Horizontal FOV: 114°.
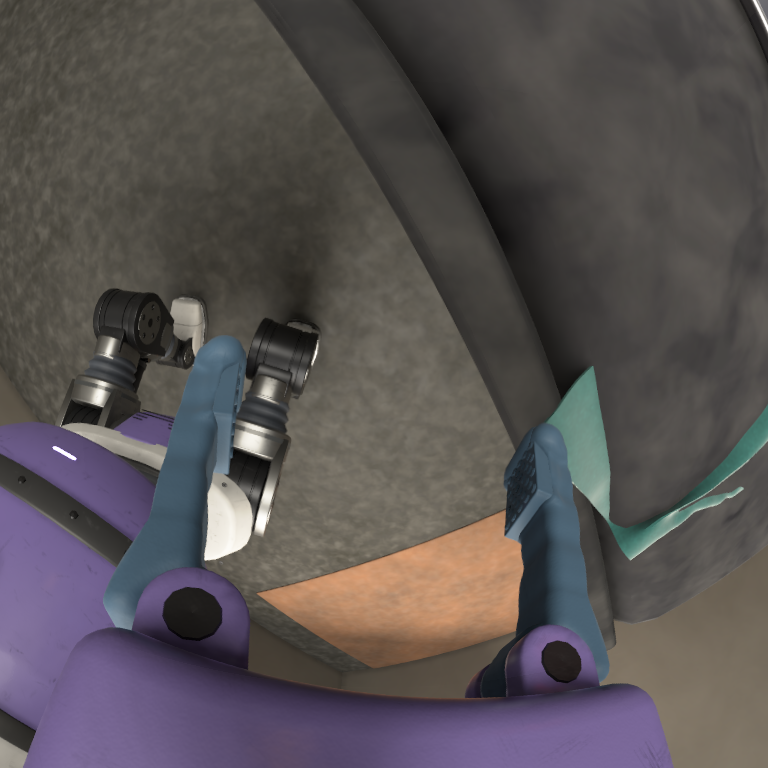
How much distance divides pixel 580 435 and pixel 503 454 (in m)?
1.12

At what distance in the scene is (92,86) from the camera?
25.63 inches

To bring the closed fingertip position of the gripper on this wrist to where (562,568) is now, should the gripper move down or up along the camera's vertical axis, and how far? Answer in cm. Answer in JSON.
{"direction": "down", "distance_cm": 3.3}

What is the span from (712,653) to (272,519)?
2223 millimetres

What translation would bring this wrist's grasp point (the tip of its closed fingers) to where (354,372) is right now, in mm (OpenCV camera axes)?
(-84, -43, 956)

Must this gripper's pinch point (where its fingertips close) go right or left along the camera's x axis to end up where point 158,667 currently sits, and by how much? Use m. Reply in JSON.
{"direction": "left", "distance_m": 0.025}

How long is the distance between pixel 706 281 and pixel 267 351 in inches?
25.28

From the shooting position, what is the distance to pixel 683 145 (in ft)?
0.34

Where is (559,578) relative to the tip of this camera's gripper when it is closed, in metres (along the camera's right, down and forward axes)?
(0.040, 0.035, -0.060)

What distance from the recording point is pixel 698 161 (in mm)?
104

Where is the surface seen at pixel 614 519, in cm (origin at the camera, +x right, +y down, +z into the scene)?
(15.4, 9.1, 21.5)

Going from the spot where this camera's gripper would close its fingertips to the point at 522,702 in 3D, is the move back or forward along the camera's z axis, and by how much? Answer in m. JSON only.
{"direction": "back", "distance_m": 0.098}

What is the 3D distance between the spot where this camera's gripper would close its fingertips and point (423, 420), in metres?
1.04

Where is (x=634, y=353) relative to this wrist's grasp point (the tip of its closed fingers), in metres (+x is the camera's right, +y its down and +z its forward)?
(0.112, -0.024, 0.013)

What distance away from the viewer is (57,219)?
830 mm

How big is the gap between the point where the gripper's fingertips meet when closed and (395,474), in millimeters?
1168

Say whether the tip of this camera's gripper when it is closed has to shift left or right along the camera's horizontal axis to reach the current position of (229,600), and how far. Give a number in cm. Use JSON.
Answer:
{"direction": "left", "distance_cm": 2.5}

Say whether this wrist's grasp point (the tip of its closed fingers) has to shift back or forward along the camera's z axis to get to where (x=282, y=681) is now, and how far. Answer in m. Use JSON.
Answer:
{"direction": "back", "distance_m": 0.100}

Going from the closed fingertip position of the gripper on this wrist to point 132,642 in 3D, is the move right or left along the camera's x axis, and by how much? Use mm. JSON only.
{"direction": "left", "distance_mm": 30}

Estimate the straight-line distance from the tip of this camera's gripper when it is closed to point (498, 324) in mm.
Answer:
55
